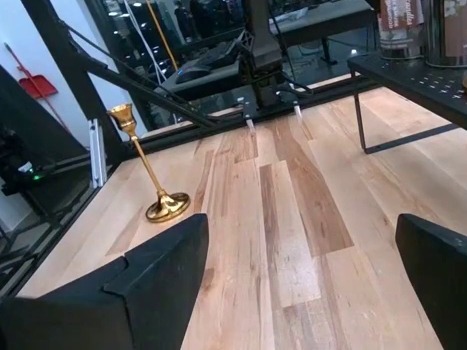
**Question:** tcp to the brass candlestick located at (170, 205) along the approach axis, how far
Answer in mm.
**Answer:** 324

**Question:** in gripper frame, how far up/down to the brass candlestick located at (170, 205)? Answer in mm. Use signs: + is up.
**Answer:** -154

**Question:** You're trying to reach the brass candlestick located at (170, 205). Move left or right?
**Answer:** left

